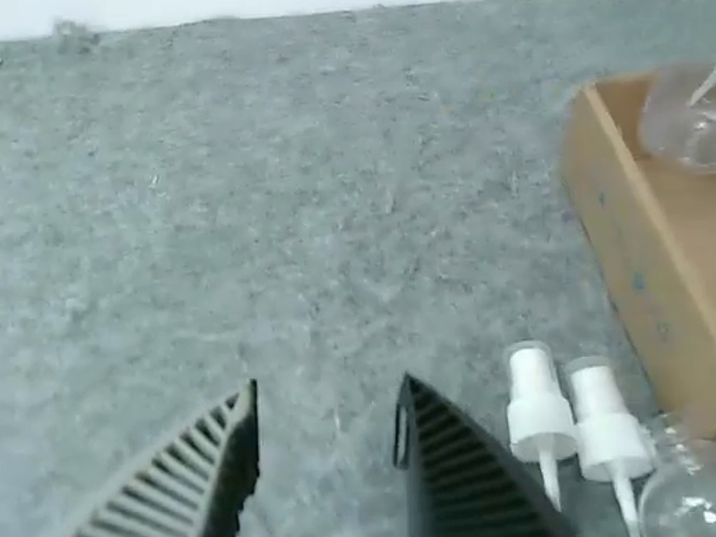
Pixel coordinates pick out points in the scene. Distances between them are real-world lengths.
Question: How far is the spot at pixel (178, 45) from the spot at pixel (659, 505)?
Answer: 32.9 cm

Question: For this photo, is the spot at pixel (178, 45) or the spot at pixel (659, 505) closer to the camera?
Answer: the spot at pixel (659, 505)

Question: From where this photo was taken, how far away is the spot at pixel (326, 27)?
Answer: 36.4 cm

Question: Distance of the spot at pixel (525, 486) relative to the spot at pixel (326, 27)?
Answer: 32.0 cm

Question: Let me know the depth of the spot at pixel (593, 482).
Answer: 20.6 cm

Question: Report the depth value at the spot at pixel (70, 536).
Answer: 8.2 cm

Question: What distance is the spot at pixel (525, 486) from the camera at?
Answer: 9.7 cm

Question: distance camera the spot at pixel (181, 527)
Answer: 8.5 cm

